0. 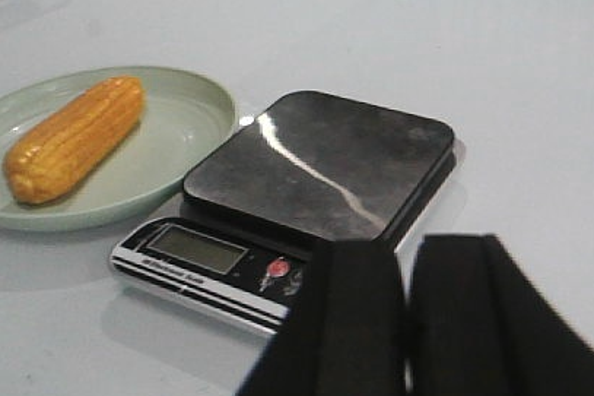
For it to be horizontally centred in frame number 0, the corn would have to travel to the right.
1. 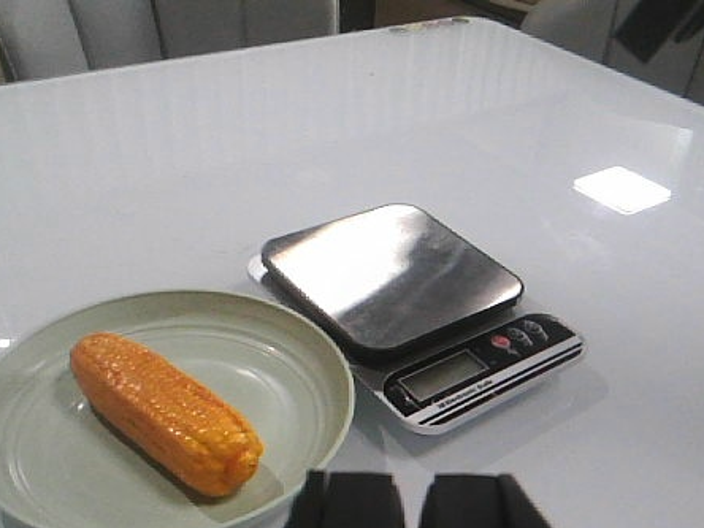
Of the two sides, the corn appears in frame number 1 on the left.
